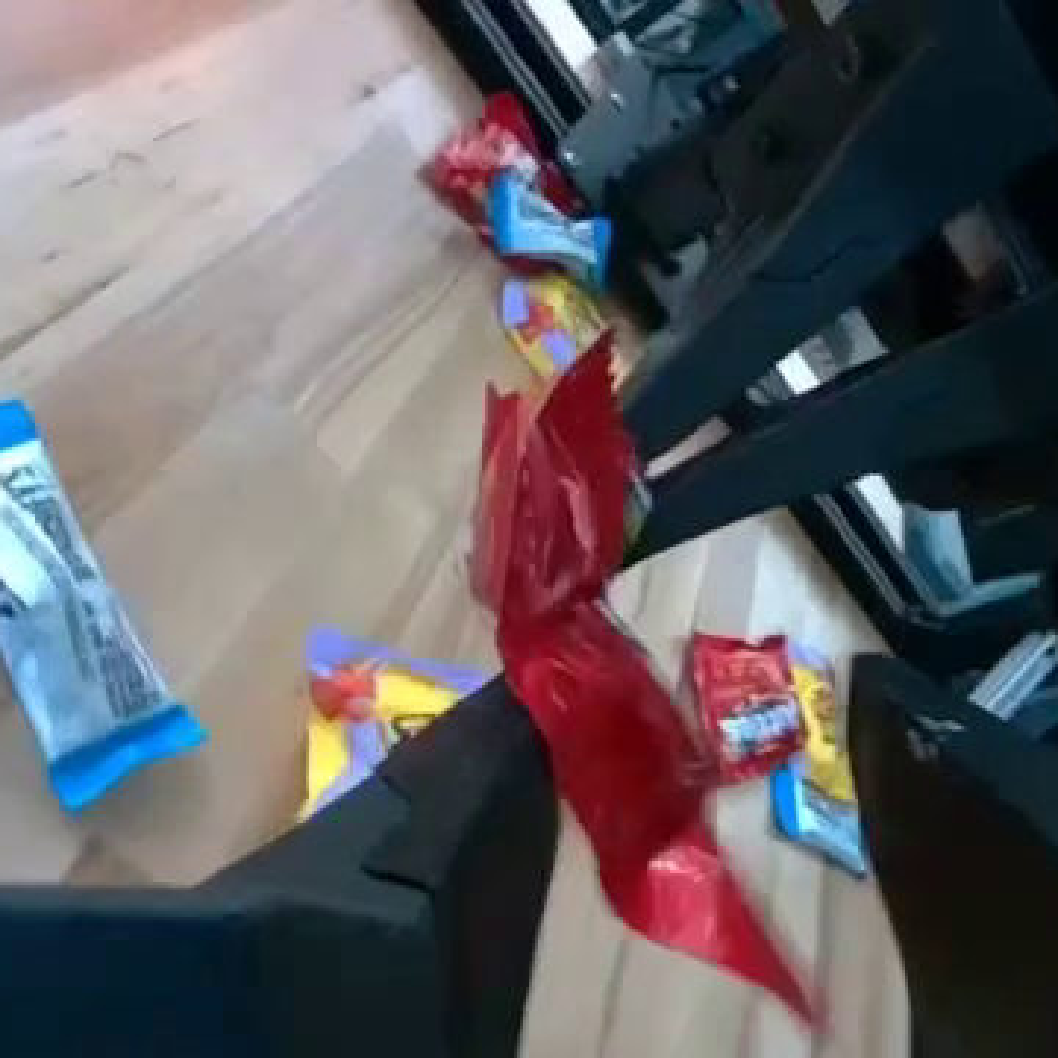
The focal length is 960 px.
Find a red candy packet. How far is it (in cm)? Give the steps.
Pixel: (736, 671)
Opposite edges: (733, 638), (760, 773)
Apparent size = sqrt((760 - 733)^2 + (773 - 638)^2) = 138 px
Real size: about 6.6 cm
Distance = focal length * real size / apparent size = 960 * 6.6 / 138 = 45.9 cm
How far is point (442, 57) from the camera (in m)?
0.464
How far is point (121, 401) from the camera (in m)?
0.258
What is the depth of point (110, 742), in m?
0.212
